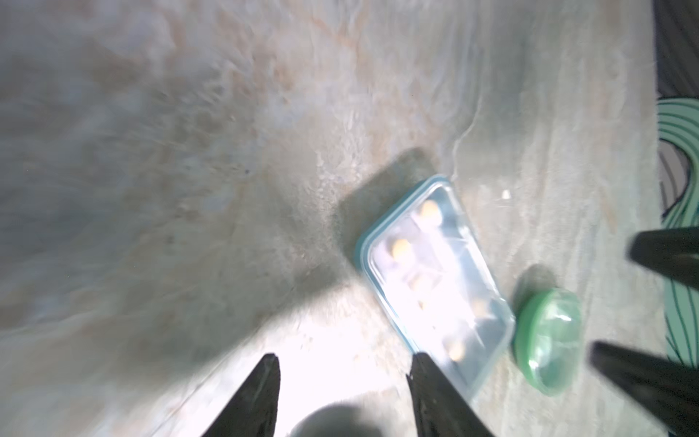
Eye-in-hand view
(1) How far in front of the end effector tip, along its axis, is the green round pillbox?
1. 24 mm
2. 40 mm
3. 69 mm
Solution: 3
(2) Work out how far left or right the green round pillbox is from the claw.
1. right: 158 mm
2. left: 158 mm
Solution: 1
